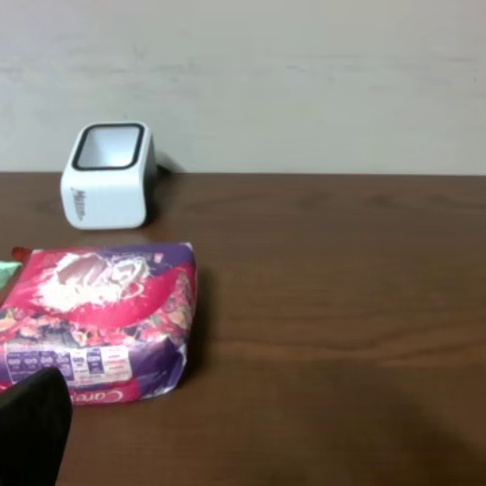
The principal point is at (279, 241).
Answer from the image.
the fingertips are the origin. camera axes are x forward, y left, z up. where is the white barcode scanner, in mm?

(365, 180, 102)

